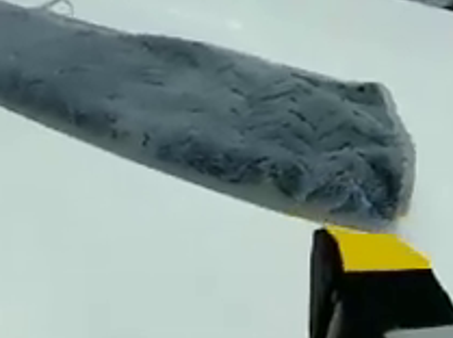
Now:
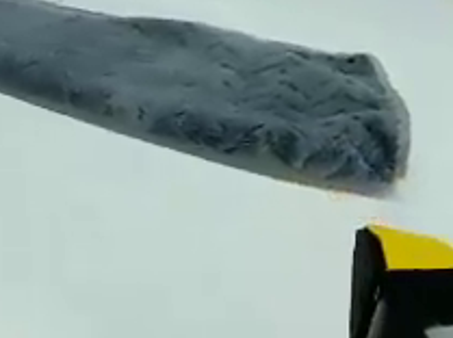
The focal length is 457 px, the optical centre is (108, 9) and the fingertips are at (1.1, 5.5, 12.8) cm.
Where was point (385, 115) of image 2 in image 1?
[391, 153]
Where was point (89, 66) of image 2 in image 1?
[97, 85]
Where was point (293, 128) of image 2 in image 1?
[298, 162]
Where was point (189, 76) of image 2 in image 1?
[197, 101]
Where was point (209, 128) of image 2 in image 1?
[213, 158]
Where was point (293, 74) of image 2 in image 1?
[302, 103]
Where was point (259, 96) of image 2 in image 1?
[265, 124]
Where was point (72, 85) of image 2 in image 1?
[78, 106]
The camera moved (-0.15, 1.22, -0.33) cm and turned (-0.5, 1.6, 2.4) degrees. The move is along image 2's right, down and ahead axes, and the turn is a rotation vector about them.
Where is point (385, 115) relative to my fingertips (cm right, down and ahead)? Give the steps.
Match in image 1: (391, 153)
Lens distortion: too large to triangulate
Estimated depth ≈ 23.0 cm
Right of the camera ≈ 16.5 cm
Down from the camera ≈ 6.4 cm
From the fingertips = (right, down, depth) - fingertips = (16.5, 6.4, 23.0) - (1.1, 5.5, 12.8) = (15.4, 0.9, 10.2) cm
Is that point where the fingertips would close? no
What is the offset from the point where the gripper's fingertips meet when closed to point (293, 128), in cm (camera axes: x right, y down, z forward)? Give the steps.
Match in image 1: (298, 162)
Lens distortion: too large to triangulate
Estimated depth ≈ 25.0 cm
Right of the camera ≈ 11.1 cm
Down from the camera ≈ 7.2 cm
From the fingertips = (right, down, depth) - fingertips = (11.1, 7.2, 25.0) - (1.1, 5.5, 12.8) = (10.0, 1.7, 12.2) cm
Is that point where the fingertips would close? no
